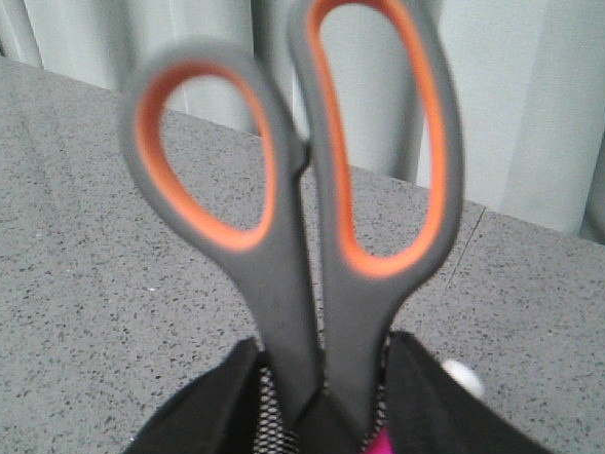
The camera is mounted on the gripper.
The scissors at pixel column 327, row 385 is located 12mm from the end effector's fingertips.
